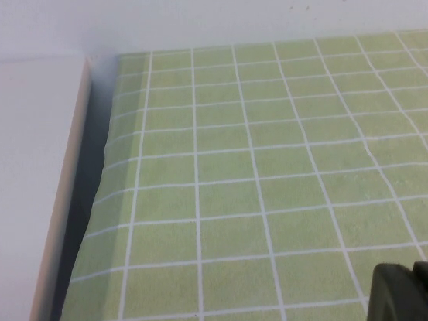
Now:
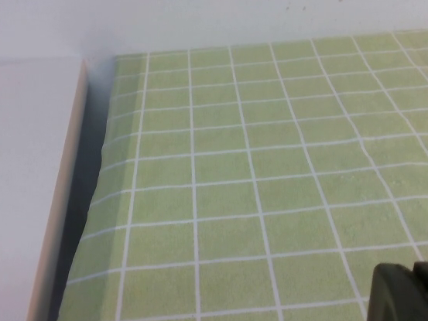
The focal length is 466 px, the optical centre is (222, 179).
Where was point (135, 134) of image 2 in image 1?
[138, 133]
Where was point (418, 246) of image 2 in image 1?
[421, 246]
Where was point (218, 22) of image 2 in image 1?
[221, 21]
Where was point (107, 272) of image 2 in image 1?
[110, 271]
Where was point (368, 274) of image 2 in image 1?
[369, 274]
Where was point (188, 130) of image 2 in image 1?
[191, 129]
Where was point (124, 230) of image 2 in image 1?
[127, 228]
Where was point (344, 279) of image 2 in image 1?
[347, 279]
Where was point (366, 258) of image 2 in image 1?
[369, 258]
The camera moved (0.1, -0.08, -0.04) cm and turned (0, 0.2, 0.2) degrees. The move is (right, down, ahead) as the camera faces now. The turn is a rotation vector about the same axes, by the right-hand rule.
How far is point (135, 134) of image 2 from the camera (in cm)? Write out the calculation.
In image 1: (138, 133)
Lens distortion: small
Corrected for the turn = (138, 133) rotated by (0, -0.2, -0.2) degrees = (136, 133)
Shift in x = 136 - 135 = 1 px, too small to triangulate
Depth ~ 45.6 cm
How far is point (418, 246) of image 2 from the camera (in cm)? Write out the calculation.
In image 1: (421, 246)
Lens distortion: small
Corrected for the turn = (421, 246) rotated by (0, -0.2, -0.2) degrees = (419, 245)
Shift in x = 419 - 418 = 1 px, too small to triangulate
Depth ~ 33.5 cm
